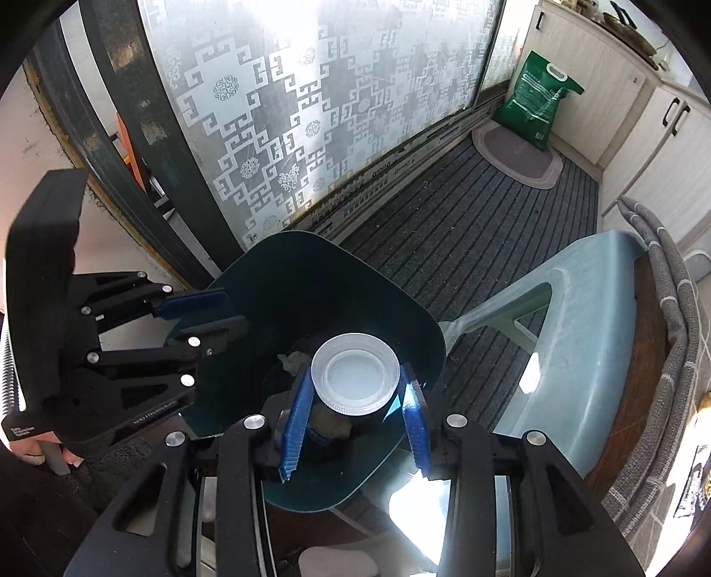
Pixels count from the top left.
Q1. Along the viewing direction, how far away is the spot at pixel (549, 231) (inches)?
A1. 25.8

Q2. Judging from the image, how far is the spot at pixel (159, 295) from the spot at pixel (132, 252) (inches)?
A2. 3.8

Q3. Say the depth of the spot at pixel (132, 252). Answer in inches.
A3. 7.4

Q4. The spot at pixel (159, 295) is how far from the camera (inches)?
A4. 5.8

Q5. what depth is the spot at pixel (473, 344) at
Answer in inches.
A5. 20.5

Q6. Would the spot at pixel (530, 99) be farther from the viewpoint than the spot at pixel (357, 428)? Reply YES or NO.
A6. YES.

